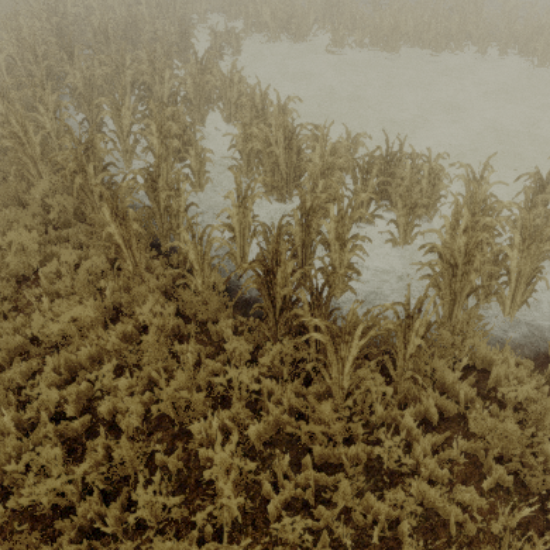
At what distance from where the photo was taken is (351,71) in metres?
15.8

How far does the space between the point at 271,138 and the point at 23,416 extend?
576cm

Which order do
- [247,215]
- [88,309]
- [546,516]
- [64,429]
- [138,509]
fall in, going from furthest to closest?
[247,215] → [88,309] → [64,429] → [138,509] → [546,516]

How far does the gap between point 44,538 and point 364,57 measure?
1742cm

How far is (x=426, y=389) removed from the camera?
5.18 m

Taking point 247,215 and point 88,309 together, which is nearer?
point 88,309

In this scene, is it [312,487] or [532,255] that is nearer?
[312,487]

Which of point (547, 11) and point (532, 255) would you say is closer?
point (532, 255)

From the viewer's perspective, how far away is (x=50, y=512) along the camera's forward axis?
5036mm

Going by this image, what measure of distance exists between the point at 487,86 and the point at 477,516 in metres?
14.3

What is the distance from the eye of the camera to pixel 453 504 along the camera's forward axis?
4571 millimetres

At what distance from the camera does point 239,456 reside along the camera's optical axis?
16.6ft

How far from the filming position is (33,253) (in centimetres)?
752

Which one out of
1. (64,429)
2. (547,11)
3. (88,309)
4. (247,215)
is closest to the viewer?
(64,429)

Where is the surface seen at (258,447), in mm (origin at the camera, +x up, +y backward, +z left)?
(-1870, -5249, 134)

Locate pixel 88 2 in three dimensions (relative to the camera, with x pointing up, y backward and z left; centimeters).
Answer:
(966, -1607, 648)

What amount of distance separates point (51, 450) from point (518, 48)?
19.3 metres

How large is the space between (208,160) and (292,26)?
34.9ft

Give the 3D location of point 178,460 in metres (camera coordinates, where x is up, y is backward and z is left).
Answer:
(-1.96, -5.29, 0.99)

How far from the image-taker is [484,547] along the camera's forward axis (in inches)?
171

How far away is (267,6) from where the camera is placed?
17305 millimetres

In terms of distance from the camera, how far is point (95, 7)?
1634 centimetres

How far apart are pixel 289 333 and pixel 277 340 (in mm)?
422
